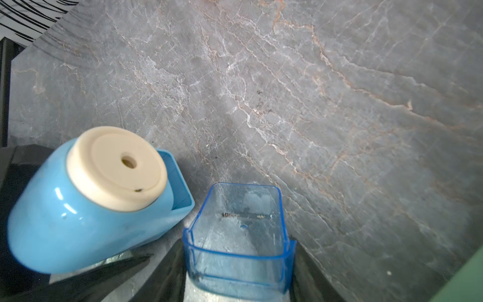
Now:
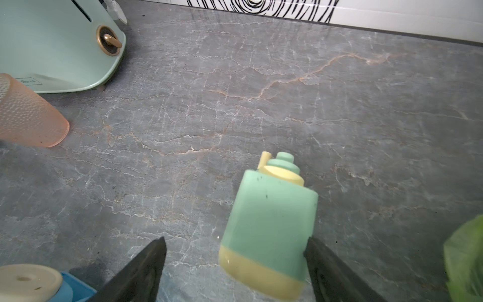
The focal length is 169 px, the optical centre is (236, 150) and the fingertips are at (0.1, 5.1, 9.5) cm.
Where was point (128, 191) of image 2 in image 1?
[275, 109]
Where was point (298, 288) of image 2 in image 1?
out of view
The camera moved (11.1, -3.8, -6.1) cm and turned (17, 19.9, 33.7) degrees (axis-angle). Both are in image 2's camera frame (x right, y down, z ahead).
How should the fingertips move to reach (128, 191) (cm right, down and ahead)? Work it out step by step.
In image 1: (275, 109)
Lens distortion: small
With the camera's turn undone = (275, 109) rotated by (-17, -19.9, -33.7) degrees = (204, 160)
Parallax in x = 204 - 128 = 76 px
Pixels from centre = 204 - 236 = -32 px
Depth = (focal length * move right - pixels from centre * move ahead) / parallax = (169 * 11.1 - (-32) * (-6.1)) / 76 = (1875.9 - 195.2) / 76 = 1680.7 / 76 = 22.1 cm
Right of the camera: about -14.2 cm
Down from the camera: about 5.0 cm
Offset = (right, down, depth) - fingertips = (-14.2, 5.0, 22.1) - (0.1, 5.1, 9.5) = (-14.3, -0.1, 12.6) cm
Between the fingers? no
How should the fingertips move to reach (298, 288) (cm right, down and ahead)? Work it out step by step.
In image 1: out of view, so can't triangulate
Depth by eye: about 9.3 cm
Right of the camera: about 3.4 cm
Down from the camera: about 7.1 cm
Offset = (right, down, depth) - fingertips = (3.4, 7.1, 9.3) - (0.1, 5.1, 9.5) = (3.3, 2.0, -0.2) cm
Between the fingers? maybe
